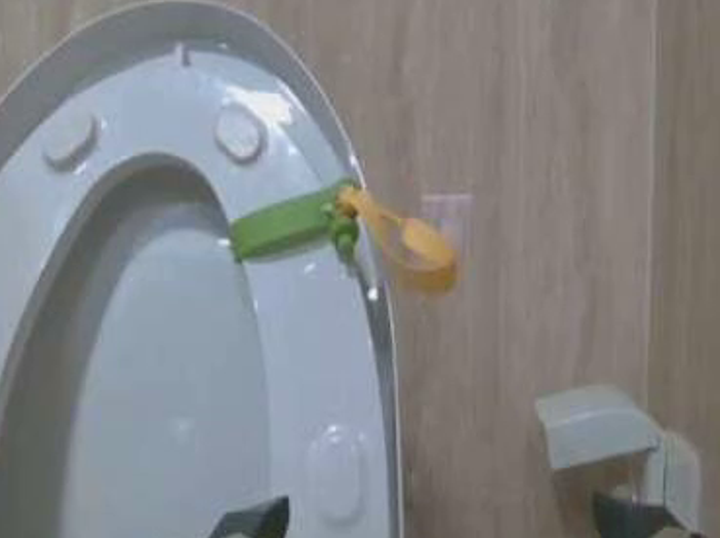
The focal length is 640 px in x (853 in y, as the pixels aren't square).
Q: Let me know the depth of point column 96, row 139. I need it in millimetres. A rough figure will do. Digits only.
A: 502
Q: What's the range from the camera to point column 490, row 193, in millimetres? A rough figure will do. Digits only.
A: 711
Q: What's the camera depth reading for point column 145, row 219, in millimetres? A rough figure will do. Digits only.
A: 513
